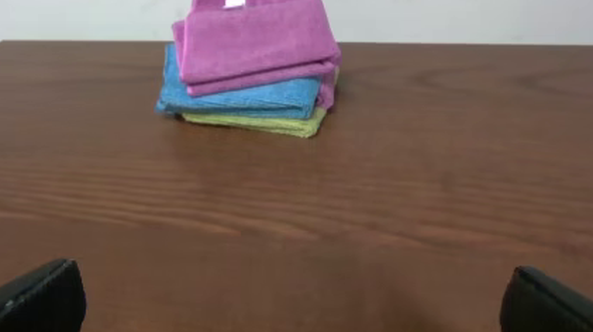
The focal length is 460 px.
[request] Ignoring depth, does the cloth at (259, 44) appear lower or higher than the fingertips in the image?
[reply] higher
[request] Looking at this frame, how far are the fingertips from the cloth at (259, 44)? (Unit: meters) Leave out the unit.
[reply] 0.338
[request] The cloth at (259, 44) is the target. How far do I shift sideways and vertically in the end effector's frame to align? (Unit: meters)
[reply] 0.027 left / 0.045 down
